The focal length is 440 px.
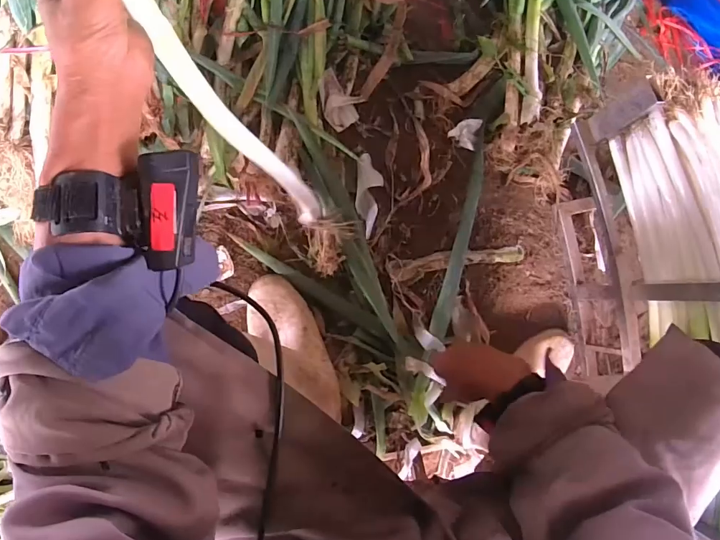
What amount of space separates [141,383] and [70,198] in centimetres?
11.7

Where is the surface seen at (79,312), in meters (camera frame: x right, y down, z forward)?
(-0.139, 0.020, 0.188)

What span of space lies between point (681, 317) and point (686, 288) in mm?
46

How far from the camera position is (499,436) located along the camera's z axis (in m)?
0.427

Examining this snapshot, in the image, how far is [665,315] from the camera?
58.1 centimetres

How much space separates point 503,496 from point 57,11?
0.550 metres

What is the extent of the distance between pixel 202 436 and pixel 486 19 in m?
1.003

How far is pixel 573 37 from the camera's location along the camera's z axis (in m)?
0.861

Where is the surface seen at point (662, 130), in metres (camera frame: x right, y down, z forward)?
(0.446, -0.203, 0.503)

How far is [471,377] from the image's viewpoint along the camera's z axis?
49.7 centimetres

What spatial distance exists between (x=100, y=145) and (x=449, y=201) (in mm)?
678

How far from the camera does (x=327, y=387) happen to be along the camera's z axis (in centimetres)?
60.7

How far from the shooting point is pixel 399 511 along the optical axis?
32.0cm

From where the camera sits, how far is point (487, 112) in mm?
826

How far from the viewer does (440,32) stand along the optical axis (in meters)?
0.847

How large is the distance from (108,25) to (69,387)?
210 mm

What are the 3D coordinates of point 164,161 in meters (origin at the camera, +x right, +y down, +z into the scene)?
(-0.107, -0.063, 0.225)

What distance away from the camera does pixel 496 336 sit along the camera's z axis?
2.627ft
